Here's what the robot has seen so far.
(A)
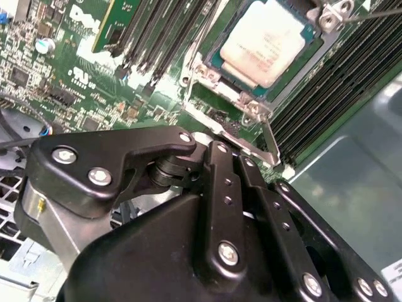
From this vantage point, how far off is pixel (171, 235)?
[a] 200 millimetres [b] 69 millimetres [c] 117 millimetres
b

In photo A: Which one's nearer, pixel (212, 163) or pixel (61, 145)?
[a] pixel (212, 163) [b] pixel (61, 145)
b

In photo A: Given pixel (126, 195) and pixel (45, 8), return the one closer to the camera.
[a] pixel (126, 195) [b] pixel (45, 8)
a

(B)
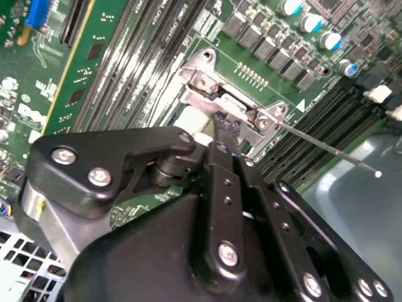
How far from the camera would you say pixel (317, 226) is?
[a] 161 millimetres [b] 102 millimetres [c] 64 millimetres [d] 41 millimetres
b

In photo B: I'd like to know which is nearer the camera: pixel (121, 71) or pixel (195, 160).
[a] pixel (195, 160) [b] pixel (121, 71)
a

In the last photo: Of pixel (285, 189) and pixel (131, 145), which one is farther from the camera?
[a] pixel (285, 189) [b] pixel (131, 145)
a

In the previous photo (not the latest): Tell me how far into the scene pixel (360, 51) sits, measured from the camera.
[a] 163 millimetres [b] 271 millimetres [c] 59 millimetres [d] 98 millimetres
a

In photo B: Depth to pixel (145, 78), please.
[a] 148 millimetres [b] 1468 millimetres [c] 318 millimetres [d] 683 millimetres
a

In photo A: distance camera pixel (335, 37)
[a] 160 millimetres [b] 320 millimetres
a

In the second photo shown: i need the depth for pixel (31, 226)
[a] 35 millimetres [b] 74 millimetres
b

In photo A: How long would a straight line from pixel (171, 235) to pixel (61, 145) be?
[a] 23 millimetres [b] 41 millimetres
b

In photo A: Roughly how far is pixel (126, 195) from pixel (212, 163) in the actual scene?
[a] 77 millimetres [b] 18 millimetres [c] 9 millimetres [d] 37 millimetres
d

